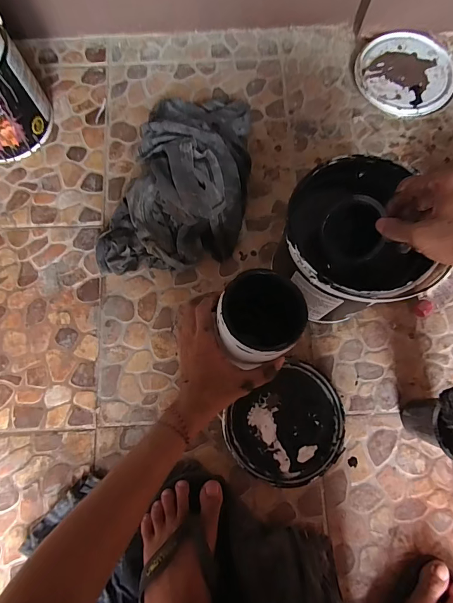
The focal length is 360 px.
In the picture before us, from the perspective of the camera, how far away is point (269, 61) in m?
0.683

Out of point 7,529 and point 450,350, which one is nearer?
point 7,529

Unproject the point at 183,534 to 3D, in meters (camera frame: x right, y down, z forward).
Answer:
(-0.055, 0.296, 0.453)

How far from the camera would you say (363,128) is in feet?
2.134

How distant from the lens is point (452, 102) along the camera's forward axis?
67.2cm

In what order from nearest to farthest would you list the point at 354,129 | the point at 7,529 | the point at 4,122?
the point at 7,529 → the point at 4,122 → the point at 354,129

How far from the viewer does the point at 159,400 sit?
1.773ft

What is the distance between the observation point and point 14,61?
529 millimetres

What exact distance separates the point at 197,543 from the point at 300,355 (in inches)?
11.32

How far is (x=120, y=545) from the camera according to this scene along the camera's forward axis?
320 millimetres

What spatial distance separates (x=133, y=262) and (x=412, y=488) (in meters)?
0.536

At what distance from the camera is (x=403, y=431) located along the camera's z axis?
1.758ft

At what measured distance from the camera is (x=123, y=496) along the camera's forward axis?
32.9 cm

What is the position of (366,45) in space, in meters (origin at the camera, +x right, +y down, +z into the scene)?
(0.266, -0.488, 0.678)

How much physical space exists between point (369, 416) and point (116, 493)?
38.2 cm

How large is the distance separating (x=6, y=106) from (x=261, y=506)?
0.703 meters

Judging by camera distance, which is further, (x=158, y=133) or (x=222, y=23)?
(x=222, y=23)

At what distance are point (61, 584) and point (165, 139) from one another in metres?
0.559

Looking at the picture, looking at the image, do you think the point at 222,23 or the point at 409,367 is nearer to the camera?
the point at 409,367

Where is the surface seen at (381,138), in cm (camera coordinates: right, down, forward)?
(28.2, -29.9, 65.3)

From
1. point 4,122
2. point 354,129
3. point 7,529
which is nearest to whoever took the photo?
point 7,529

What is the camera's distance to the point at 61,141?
637 mm

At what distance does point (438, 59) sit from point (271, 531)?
0.840m
